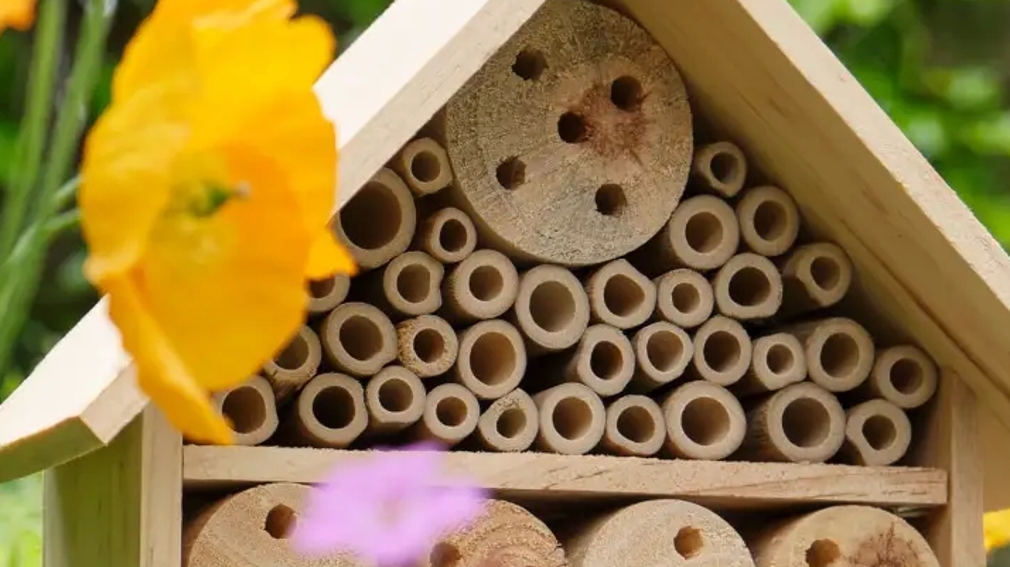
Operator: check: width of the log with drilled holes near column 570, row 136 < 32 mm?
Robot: no
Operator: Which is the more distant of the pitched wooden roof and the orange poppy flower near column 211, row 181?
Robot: The pitched wooden roof is more distant.
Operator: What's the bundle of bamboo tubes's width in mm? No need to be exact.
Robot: It measures about 124 mm.
